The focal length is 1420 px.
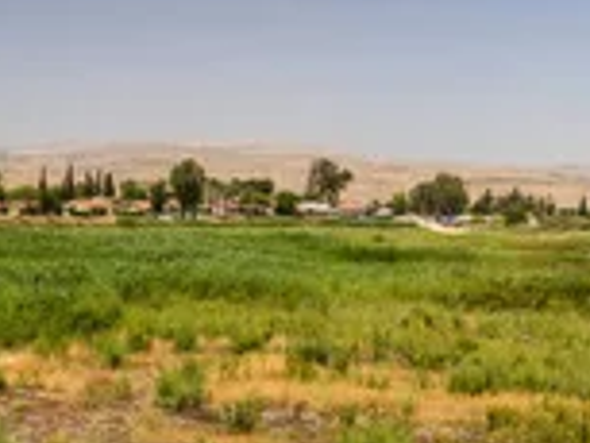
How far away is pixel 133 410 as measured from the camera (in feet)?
55.6

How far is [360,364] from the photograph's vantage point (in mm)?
22146

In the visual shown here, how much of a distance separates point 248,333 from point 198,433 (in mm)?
9588

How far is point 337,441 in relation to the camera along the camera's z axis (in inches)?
557

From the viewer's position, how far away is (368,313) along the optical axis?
29.7 m

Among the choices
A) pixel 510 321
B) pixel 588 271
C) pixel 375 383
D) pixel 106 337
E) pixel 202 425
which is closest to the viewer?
pixel 202 425

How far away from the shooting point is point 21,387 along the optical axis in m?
18.6

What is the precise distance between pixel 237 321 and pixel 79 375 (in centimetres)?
708

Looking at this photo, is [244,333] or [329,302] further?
[329,302]

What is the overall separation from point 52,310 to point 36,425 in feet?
35.1

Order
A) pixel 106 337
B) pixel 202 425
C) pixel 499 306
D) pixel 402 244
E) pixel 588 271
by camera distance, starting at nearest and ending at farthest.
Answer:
pixel 202 425, pixel 106 337, pixel 499 306, pixel 588 271, pixel 402 244

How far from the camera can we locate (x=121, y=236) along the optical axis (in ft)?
269

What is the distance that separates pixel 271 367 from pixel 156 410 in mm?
4167

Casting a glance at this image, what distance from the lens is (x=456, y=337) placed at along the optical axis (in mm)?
25178

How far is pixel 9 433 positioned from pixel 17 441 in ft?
1.23

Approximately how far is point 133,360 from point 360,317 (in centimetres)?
753

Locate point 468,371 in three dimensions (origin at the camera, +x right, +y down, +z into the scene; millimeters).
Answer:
(2361, 2055, 19276)

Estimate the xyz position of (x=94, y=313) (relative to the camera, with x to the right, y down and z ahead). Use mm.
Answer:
(-3473, 1643, 26121)

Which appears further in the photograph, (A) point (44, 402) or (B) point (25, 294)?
(B) point (25, 294)

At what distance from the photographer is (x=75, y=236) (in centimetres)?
8049

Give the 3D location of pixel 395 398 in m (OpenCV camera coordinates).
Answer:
(1.25, 2.20, 17.64)

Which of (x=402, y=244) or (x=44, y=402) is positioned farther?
(x=402, y=244)

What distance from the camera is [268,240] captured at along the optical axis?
260 ft
